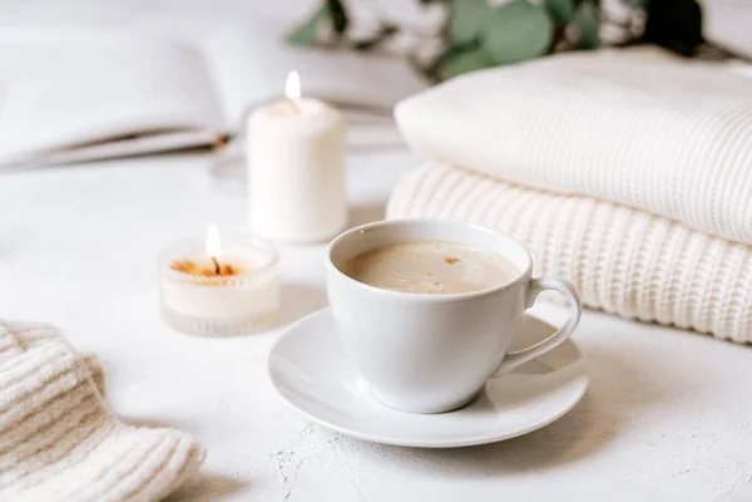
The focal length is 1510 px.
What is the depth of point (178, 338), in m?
0.799
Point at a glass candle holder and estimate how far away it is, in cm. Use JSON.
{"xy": [219, 285], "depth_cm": 79.5}
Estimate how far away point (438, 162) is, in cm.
89.4
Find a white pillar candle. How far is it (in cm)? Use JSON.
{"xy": [296, 168], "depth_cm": 90.9}
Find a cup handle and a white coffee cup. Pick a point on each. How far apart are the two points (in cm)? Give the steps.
Cup handle: at (554, 336), depth ~ 72.2 cm
White coffee cup: at (436, 325), depth ~ 68.2 cm
Gap in the image plane ~ 5.8 cm
Depth gap = 72.2 - 68.2 = 4.0 cm
Total distance = sqrt(gap in the image plane**2 + depth gap**2) = sqrt(5.8**2 + 4.0**2) = 7.0 cm
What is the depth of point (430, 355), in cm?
69.1
